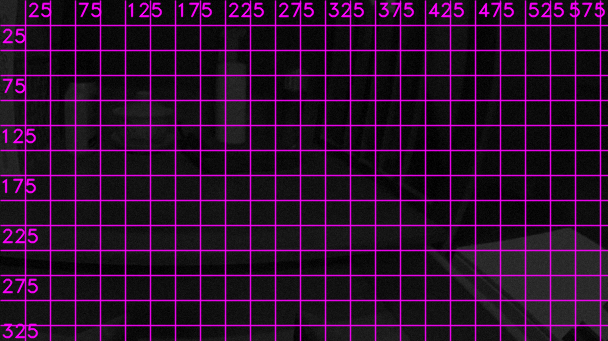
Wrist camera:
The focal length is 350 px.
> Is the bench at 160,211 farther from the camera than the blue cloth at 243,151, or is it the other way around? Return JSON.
{"value": "blue cloth"}
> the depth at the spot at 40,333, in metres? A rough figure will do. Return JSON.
{"value_m": 0.23}
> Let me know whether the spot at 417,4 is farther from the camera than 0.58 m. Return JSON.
{"value": false}
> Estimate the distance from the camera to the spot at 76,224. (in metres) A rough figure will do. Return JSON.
{"value_m": 0.23}
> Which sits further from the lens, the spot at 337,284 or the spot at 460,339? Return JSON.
{"value": "spot at 337,284"}
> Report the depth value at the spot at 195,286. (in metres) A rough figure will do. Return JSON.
{"value_m": 0.36}
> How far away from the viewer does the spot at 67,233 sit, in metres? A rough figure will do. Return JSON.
{"value_m": 0.22}
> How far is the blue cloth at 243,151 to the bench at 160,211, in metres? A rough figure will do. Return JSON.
{"value_m": 0.16}
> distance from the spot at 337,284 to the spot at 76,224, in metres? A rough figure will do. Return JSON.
{"value_m": 0.30}
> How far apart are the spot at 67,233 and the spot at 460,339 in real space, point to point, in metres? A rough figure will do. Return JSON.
{"value_m": 0.35}
